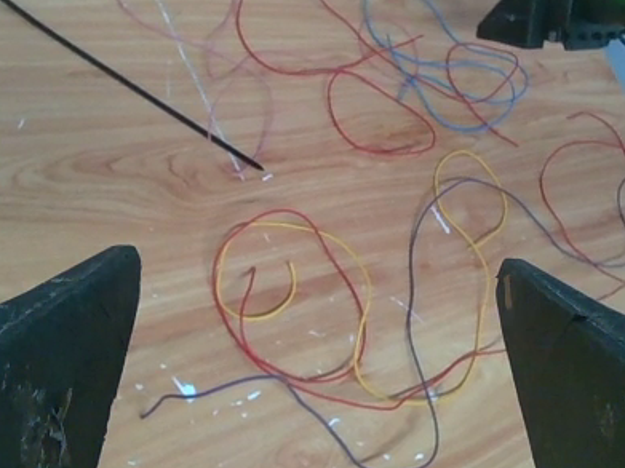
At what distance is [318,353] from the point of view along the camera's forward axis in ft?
1.384

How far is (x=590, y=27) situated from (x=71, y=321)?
49.2 centimetres

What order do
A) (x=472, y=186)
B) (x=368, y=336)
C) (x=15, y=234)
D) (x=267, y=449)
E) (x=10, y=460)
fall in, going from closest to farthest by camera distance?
(x=10, y=460) < (x=15, y=234) < (x=267, y=449) < (x=368, y=336) < (x=472, y=186)

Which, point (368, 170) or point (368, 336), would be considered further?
point (368, 170)

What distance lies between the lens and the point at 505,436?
47.1 cm

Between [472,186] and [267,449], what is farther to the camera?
[472,186]

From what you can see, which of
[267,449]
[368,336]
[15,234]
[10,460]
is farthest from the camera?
[368,336]

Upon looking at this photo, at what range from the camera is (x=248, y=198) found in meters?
0.438

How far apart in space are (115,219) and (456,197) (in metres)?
0.289

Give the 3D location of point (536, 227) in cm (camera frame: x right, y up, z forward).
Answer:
(20.6, 0.6, 57.3)

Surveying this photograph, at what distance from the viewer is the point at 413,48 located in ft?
1.908

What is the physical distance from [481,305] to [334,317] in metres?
0.139

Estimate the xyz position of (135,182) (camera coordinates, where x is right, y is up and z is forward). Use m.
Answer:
(-0.114, 0.033, 0.401)

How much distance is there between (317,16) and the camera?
535 millimetres

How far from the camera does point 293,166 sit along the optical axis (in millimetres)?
466

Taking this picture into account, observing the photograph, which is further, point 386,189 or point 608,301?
point 608,301

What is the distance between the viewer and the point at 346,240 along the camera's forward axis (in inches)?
18.33

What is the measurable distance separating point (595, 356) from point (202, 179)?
1.164 ft

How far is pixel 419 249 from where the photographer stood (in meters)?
0.496

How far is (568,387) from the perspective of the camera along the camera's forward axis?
0.107m

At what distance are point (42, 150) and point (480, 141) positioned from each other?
1.250 feet

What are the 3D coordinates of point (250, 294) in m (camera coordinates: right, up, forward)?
(-0.041, -0.039, 0.413)

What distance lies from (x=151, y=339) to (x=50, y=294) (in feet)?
0.890
